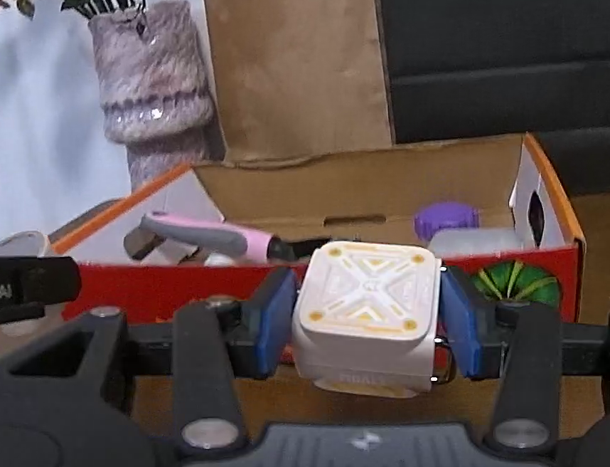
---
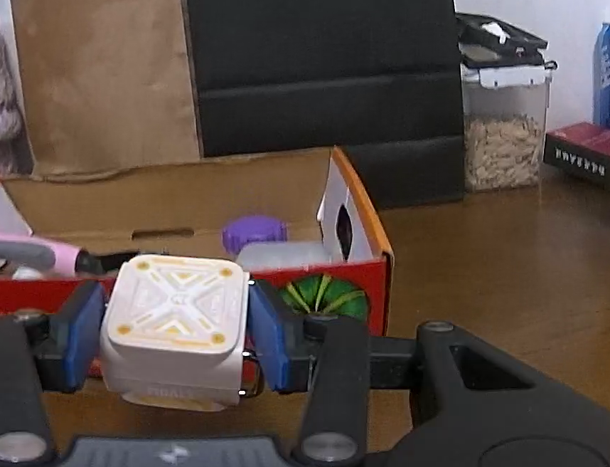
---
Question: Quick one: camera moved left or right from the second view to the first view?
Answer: left

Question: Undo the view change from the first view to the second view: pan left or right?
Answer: left

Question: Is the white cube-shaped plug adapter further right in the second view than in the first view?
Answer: no

